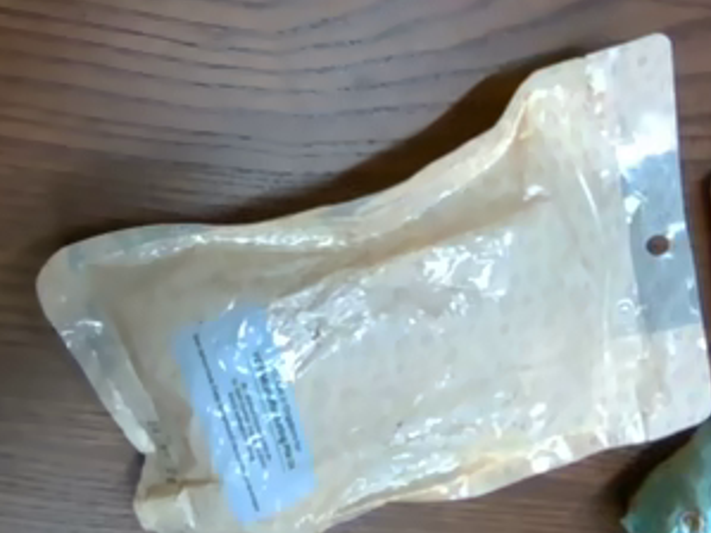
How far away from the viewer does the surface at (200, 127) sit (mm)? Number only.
271
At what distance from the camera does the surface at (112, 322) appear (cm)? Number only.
24.7
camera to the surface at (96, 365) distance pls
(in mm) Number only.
253
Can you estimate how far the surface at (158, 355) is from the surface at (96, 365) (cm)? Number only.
2.4
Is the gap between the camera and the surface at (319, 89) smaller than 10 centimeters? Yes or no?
No.
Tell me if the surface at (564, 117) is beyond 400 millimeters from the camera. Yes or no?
No.
